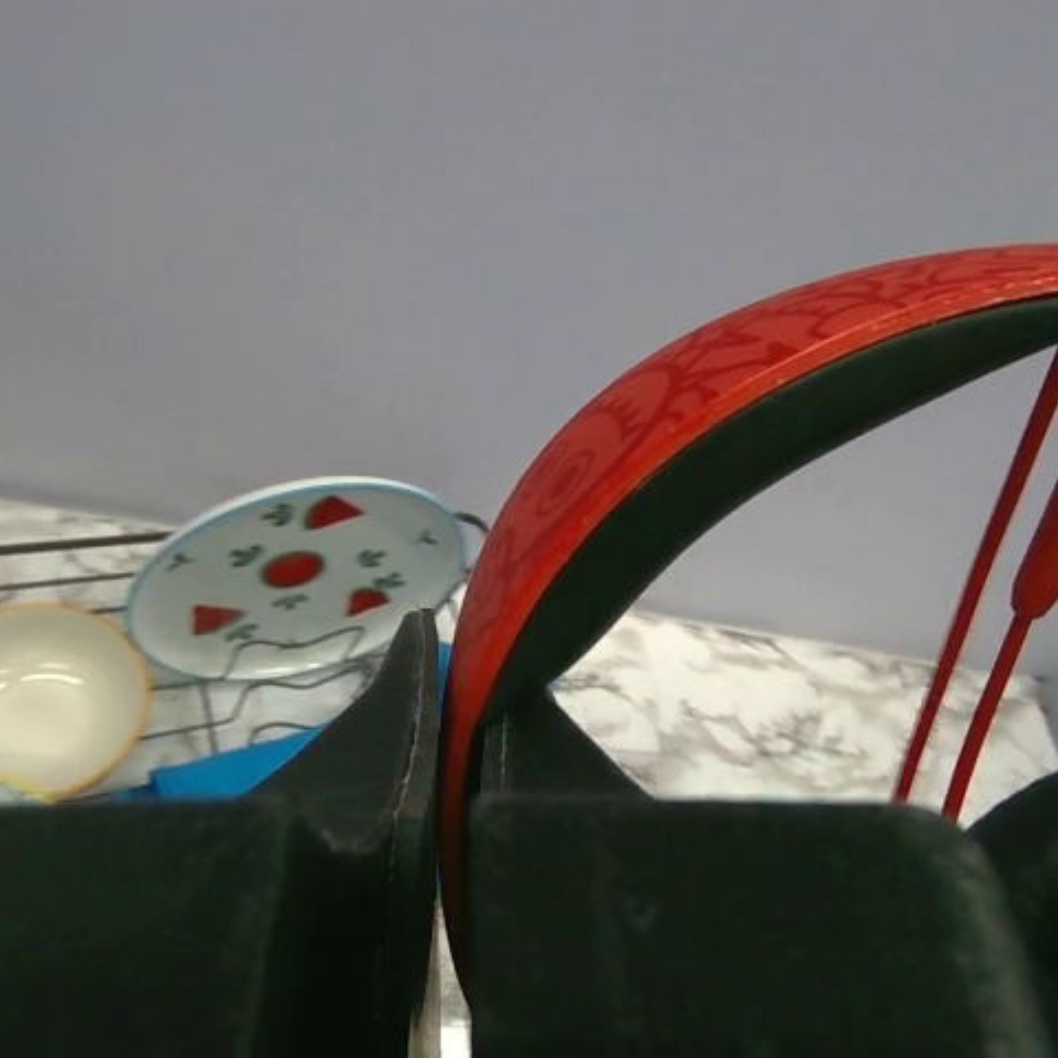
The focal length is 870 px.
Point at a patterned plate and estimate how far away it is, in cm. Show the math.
Position in the image: (298, 574)
Edges: (126, 620), (461, 536)
Span in pixels = sqrt((461 - 126)^2 + (620 - 536)^2) = 345 px
Physical span: about 20.2 cm
Distance from the camera = focal length * physical span / span in pixels = 870 * 20.2 / 345 = 50.9 cm
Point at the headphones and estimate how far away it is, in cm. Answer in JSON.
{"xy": [783, 380], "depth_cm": 8.9}
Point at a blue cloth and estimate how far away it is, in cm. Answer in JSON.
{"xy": [223, 776], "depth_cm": 48.3}
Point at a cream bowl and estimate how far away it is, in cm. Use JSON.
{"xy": [34, 695], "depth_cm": 50.1}
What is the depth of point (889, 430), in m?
0.58
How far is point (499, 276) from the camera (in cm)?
46.3
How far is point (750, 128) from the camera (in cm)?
39.8
